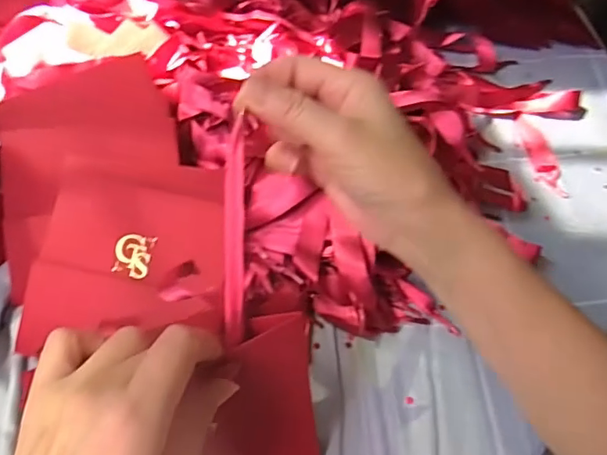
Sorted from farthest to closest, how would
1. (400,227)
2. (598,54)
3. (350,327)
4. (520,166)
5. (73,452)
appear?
(598,54) > (520,166) > (350,327) > (400,227) > (73,452)

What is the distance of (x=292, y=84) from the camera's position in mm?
268

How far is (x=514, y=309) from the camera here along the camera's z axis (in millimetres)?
271

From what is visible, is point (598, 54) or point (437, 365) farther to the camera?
point (598, 54)

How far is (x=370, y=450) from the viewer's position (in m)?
0.347

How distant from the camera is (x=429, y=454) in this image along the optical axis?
1.142 feet

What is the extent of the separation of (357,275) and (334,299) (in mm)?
27

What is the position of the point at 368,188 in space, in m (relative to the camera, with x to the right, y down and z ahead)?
(0.031, -0.019, 0.246)

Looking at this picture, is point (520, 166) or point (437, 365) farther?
point (520, 166)

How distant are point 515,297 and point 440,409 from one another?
0.138 m

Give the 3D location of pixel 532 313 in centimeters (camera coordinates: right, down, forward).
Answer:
(12.0, 4.5, 27.5)

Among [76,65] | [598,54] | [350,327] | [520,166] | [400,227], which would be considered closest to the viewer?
[400,227]

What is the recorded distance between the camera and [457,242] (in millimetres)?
248

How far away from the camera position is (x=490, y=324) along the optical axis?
275 millimetres

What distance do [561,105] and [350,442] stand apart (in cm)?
43.2

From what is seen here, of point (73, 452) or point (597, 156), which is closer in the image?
point (73, 452)

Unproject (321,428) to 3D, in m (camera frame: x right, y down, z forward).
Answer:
(0.012, 0.138, 0.351)

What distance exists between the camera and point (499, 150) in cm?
53.4

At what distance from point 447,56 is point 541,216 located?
262 millimetres

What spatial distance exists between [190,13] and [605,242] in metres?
0.453

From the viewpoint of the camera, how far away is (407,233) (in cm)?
25.4

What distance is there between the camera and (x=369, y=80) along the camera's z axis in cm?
25.5

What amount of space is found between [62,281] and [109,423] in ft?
0.681
